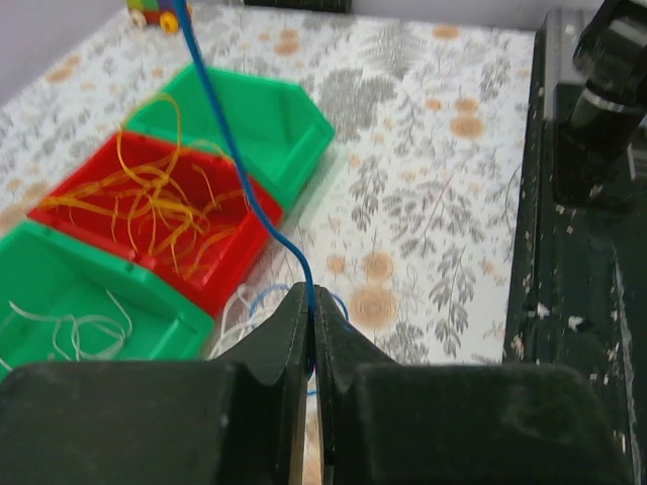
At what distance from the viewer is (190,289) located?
30.7cm

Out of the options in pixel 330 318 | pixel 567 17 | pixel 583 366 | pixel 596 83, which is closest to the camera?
pixel 330 318

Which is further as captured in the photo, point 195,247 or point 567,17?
point 567,17

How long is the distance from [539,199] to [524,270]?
89mm

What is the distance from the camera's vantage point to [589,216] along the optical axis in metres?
0.380

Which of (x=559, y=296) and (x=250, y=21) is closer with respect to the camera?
(x=559, y=296)

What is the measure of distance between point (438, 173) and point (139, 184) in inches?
12.14

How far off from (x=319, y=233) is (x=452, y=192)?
0.475 ft

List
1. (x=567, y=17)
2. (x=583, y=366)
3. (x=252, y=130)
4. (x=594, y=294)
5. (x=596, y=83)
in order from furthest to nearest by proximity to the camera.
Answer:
(x=567, y=17)
(x=252, y=130)
(x=596, y=83)
(x=594, y=294)
(x=583, y=366)

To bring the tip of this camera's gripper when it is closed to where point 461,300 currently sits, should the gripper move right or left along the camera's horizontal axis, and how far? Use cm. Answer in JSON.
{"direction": "right", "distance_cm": 12.7}

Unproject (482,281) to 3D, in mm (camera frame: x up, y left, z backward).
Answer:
(-31, -148, -349)

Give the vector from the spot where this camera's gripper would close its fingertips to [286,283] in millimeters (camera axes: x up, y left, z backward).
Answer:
(-16, 25, -214)

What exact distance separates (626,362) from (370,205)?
24.8 centimetres

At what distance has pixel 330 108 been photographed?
50.6cm

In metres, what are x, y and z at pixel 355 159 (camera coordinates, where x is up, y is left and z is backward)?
(0.098, -0.045, -0.449)

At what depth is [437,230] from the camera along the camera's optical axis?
38.3cm

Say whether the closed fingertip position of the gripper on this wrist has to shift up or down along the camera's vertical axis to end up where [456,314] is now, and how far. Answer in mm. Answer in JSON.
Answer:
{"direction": "down", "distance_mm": 40}

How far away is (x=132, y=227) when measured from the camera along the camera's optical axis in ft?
1.340

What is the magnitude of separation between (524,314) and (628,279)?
0.098 m

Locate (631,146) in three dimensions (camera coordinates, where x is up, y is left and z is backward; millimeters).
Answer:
(108, -340, -422)

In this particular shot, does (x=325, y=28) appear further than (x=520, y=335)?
Yes

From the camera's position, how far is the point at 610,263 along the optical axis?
1.148ft

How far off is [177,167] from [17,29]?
46.3cm

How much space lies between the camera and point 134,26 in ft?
2.235

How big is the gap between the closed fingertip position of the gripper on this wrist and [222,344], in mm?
212

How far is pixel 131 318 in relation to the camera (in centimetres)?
35.1

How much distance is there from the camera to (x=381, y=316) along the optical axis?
13.31 inches
